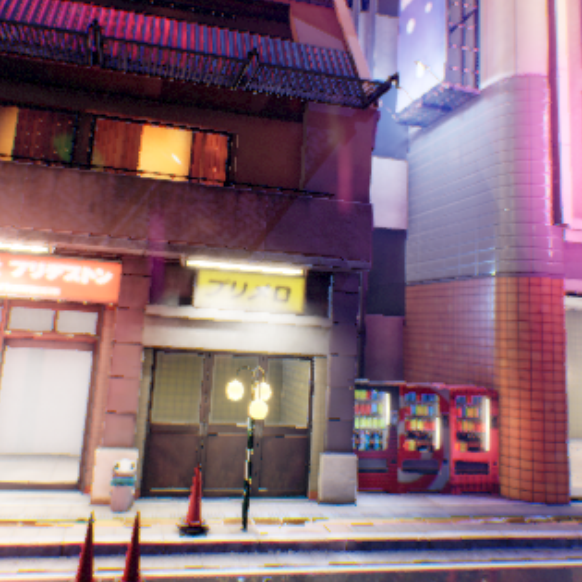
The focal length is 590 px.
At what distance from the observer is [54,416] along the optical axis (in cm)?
1329

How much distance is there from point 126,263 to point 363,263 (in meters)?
4.25

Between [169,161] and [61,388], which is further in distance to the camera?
[61,388]

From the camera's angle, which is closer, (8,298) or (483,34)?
(8,298)

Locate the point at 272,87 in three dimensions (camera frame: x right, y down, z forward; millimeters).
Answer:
(-355, -3804, 10540)

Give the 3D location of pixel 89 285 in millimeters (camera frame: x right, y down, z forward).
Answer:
(-3583, -152, 10382)

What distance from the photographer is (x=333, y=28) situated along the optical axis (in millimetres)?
12555

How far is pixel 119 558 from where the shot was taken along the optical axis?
8592 millimetres

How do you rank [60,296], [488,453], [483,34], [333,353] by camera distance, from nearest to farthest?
[60,296] < [333,353] < [488,453] < [483,34]

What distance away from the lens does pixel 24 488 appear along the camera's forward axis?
10.6m

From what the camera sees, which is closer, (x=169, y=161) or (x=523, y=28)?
(x=169, y=161)

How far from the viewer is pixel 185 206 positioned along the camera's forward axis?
989 centimetres

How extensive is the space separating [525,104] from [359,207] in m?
5.34

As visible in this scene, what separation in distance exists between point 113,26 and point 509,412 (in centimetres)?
1104

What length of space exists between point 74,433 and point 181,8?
10.0 m

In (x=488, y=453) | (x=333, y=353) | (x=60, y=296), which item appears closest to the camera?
(x=60, y=296)

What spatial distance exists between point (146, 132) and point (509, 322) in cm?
861

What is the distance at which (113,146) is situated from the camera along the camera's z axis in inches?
441

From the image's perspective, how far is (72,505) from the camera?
10.1 meters

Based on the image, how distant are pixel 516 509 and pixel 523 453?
117cm

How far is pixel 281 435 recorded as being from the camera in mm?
11379

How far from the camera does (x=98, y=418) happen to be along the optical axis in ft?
34.9

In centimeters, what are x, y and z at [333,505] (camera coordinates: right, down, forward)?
(73, 374, 1129)
